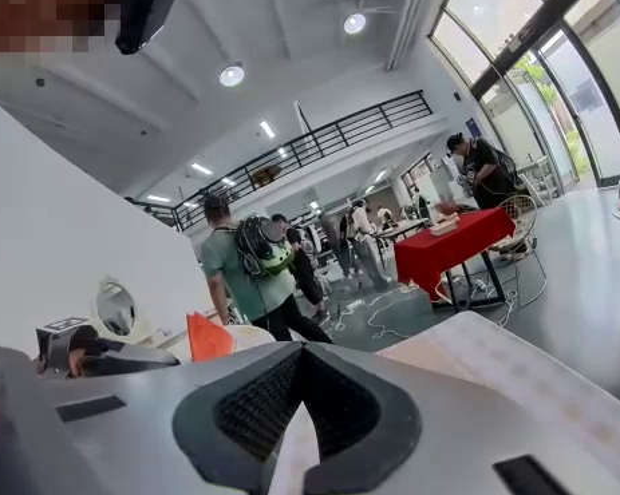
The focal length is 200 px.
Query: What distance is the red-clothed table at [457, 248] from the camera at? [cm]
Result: ~116.7 centimetres
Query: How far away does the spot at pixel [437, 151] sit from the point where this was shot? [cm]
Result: ~479.1 centimetres
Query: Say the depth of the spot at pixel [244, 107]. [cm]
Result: ~473.1 centimetres
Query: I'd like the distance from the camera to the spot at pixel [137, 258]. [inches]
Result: ~80.1 inches
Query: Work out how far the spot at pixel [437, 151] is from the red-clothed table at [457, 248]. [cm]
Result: ~516.8 centimetres
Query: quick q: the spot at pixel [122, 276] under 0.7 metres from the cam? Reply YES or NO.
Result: NO
